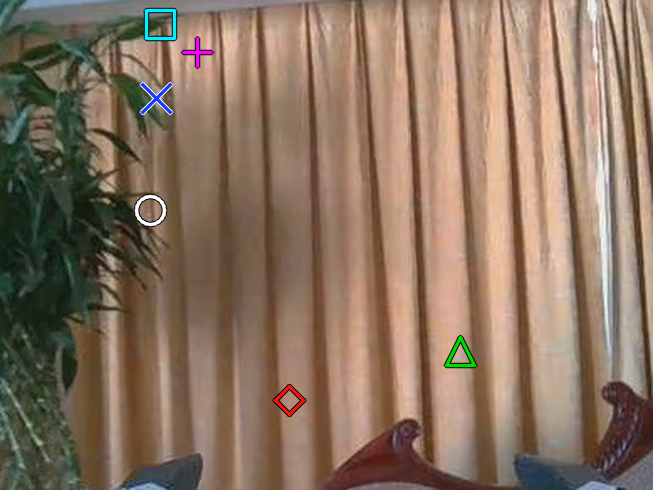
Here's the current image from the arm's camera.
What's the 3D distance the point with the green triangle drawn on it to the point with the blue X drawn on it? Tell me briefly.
Looks like 1.43 m.

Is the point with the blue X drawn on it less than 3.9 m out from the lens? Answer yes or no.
Yes.

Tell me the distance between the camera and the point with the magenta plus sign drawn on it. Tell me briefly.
It's roughly 2.54 m from the lens.

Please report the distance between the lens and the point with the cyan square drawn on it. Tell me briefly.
Close to 1.92 m.

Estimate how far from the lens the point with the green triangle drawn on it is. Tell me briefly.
Depth: 2.27 m.

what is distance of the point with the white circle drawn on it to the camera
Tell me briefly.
I'd estimate 2.46 m.

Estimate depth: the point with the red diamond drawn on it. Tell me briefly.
Close to 2.33 m.

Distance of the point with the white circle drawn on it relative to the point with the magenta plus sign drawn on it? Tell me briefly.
Roughly 0.61 m.

